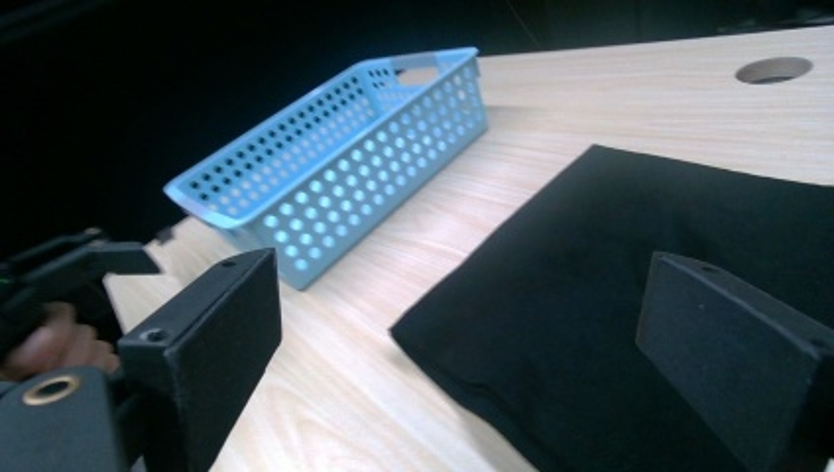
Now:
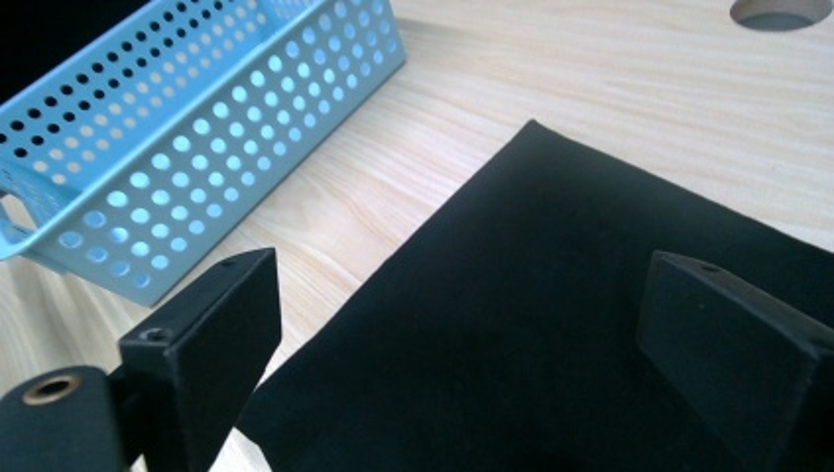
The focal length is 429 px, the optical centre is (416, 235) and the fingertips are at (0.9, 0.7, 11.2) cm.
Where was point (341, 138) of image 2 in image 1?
[442, 177]
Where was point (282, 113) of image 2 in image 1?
[392, 163]
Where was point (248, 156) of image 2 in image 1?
[368, 191]
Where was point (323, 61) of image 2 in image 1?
[422, 131]
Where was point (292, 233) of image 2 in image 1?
[413, 235]
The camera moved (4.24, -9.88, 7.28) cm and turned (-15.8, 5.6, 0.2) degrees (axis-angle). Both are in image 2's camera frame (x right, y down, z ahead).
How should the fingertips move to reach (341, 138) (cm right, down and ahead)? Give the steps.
Match in image 1: (442, 177)
Lens distortion: small
Corrected for the turn = (442, 177) rotated by (15.8, -5.6, -0.2) degrees = (400, 49)
Disparity in y = 49 − 138 = -89 px
Pixels from centre = 49 − 235 = -186 px
Depth = (focal length × move down − pixels from centre × move ahead) / disparity = (429 × (-9.88) − (-186) × 7.28) / (-89) = (-4238.52 − (-1354.08)) / (-89) = -2884.44 / (-89) = 32.4 cm
Right of the camera = (x − centre x) × depth / focal length = (341 − 416) × 32.4 / 429 = -5.7 cm
Down from the camera = (y − centre y) × depth / focal length = (138 − 235) × 32.4 / 429 = -7.3 cm
From the fingertips = (right, down, depth) − fingertips = (-5.7, -7.3, 32.4) − (0.9, 0.7, 11.2) = (-6.6, -8.0, 21.2) cm
Between the fingers? no
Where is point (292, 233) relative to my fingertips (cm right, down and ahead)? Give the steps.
Match in image 1: (413, 235)
Lens distortion: small
Corrected for the turn = (413, 235) rotated by (15.8, -5.6, -0.2) degrees = (369, 113)
Disparity in y = 113 − 233 = -120 px
Pixels from centre = 113 − 235 = -122 px
Depth = (focal length × move down − pixels from centre × move ahead) / disparity = (429 × (-9.88) − (-122) × 7.28) / (-120) = (-4238.52 − (-888.16)) / (-120) = -3350.36 / (-120) = 27.9 cm
Right of the camera = (x − centre x) × depth / focal length = (292 − 416) × 27.9 / 429 = -8.1 cm
Down from the camera = (y − centre y) × depth / focal length = (233 − 235) × 27.9 / 429 = -0.1 cm
From the fingertips = (right, down, depth) − fingertips = (-8.1, -0.1, 27.9) − (0.9, 0.7, 11.2) = (-9.0, -0.8, 16.7) cm
Between the fingers? no
